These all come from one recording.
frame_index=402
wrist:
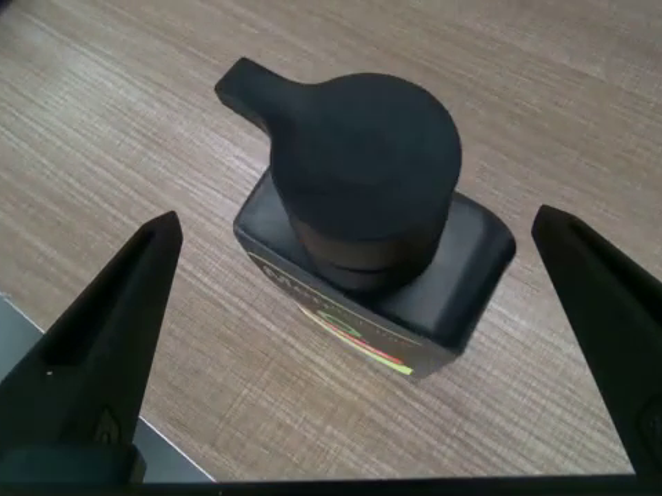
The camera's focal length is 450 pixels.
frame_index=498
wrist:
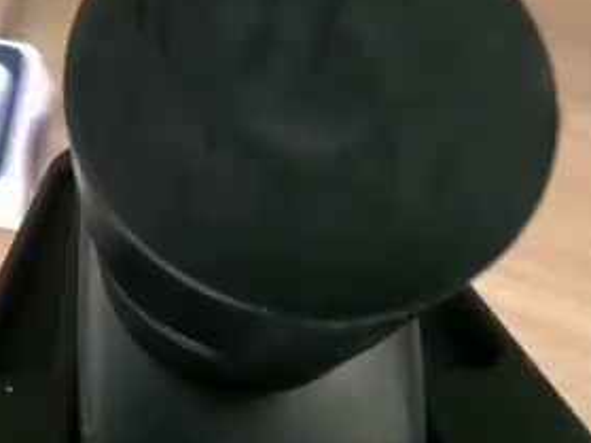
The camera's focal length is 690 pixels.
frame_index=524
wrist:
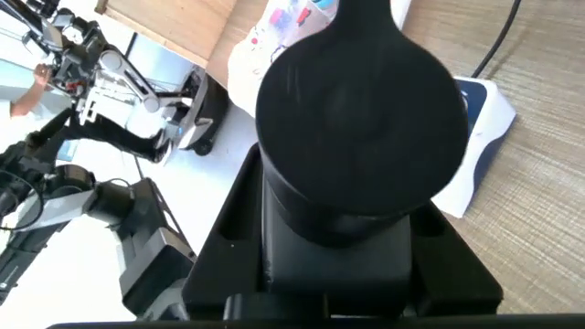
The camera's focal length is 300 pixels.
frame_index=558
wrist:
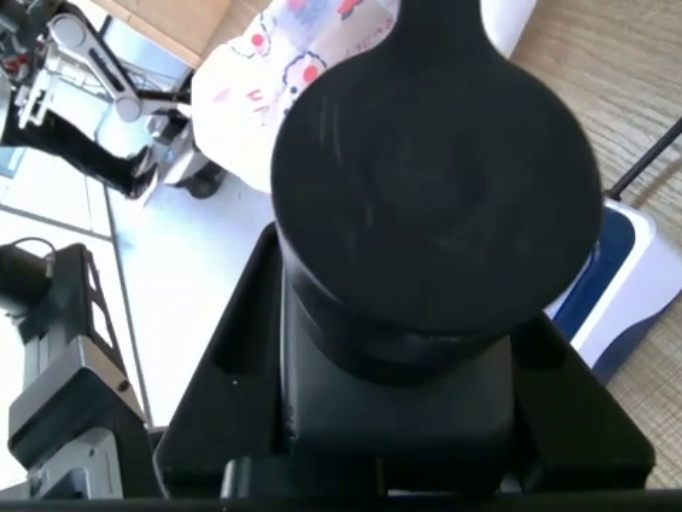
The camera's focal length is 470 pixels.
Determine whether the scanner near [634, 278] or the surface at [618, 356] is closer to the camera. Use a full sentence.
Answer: From the camera's viewpoint, the closer of the scanner near [634, 278] and the surface at [618, 356] is the scanner near [634, 278].
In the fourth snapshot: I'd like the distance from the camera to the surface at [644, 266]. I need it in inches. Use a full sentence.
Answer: The photo places the surface at [644, 266] at a depth of 6.9 in.
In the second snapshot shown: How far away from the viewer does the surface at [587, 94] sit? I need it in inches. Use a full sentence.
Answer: The surface at [587, 94] sits 22.1 in from the camera.
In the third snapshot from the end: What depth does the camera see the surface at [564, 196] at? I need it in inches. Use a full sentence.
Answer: The scene depth at the surface at [564, 196] is 21.2 in.
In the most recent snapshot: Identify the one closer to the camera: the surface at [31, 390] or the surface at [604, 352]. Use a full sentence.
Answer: Checking the surface at [31, 390] against the surface at [604, 352], the one with less depth is the surface at [604, 352].
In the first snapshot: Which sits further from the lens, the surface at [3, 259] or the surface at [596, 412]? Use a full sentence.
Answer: Seen from the camera, of the surface at [596, 412] and the surface at [3, 259] the further one is the surface at [3, 259].
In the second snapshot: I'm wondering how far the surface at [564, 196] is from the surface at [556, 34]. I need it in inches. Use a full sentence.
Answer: The distance of the surface at [556, 34] from the surface at [564, 196] is about 4.9 in.
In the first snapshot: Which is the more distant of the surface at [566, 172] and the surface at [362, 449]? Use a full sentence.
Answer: Looking at the surface at [566, 172] and the surface at [362, 449], the one further back is the surface at [566, 172].
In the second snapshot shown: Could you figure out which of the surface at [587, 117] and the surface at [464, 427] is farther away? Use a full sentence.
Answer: Comparing how far the surface at [587, 117] and the surface at [464, 427] are from the camera, the farther is the surface at [587, 117].
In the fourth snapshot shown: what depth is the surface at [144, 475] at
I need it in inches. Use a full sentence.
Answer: In camera coordinates, the surface at [144, 475] has a depth of 16.6 in.
